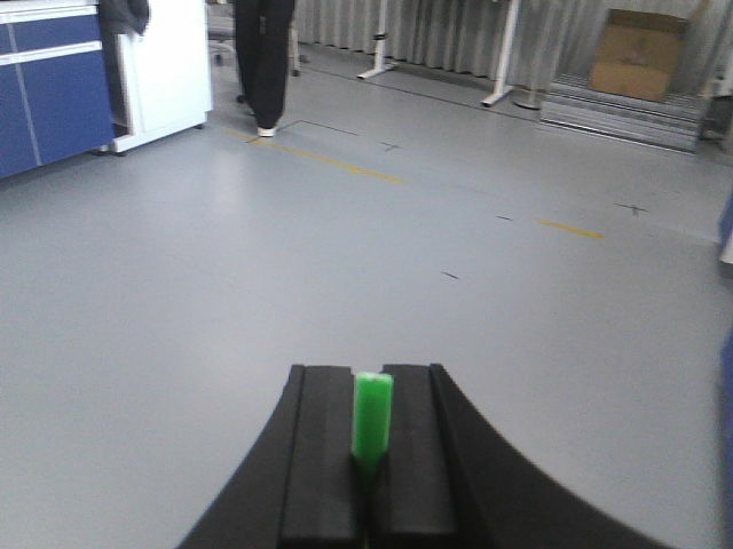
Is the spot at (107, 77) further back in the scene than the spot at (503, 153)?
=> no
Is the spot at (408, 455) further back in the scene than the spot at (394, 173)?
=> no
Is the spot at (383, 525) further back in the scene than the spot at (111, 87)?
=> no
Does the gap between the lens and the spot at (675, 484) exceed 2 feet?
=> yes
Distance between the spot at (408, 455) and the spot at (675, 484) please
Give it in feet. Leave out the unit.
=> 5.1
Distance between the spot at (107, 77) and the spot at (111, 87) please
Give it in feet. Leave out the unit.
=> 0.2
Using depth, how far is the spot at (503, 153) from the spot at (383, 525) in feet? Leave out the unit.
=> 11.0
